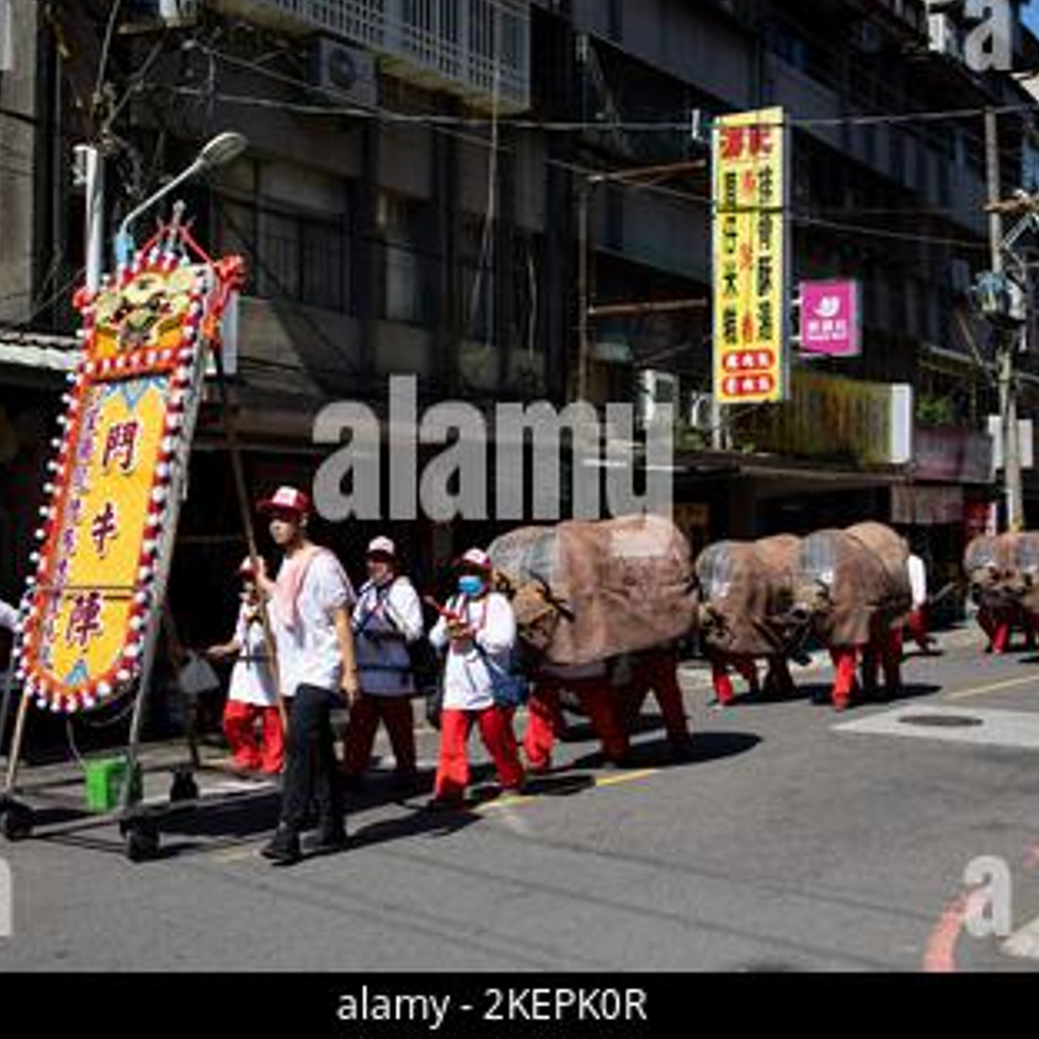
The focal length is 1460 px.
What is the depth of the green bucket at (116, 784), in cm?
807.0
